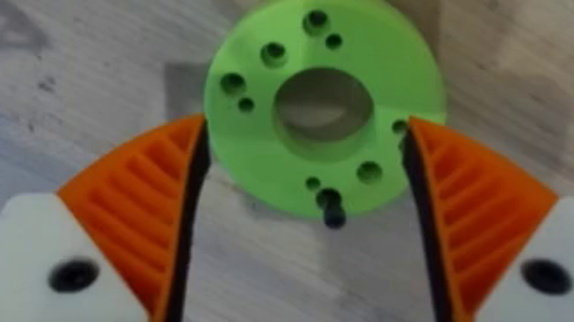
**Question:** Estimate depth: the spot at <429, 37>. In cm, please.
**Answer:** ~23 cm

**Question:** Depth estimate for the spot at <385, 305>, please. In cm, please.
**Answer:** ~30 cm

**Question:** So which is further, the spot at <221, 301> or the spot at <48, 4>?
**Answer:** the spot at <221, 301>

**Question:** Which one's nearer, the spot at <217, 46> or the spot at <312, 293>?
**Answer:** the spot at <217, 46>

